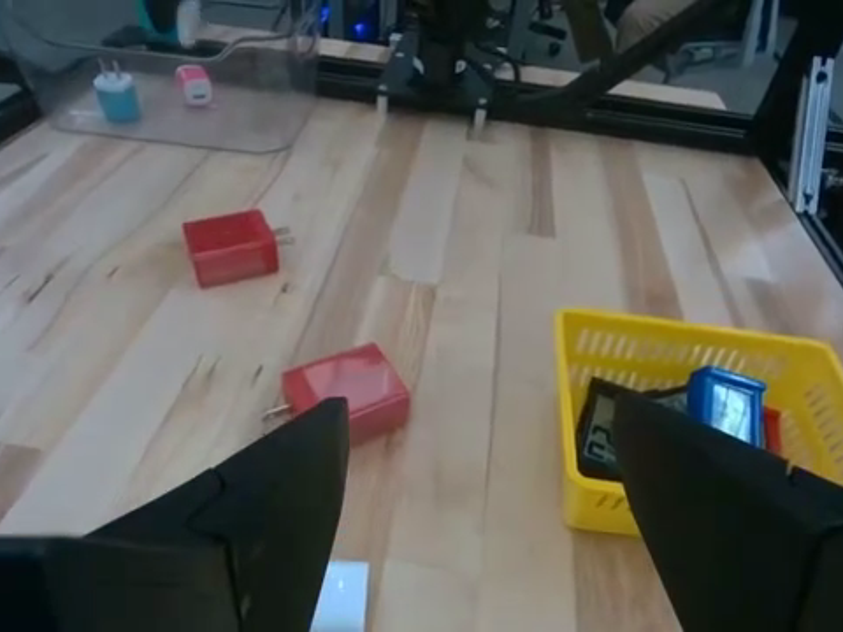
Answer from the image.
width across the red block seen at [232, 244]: 55 mm
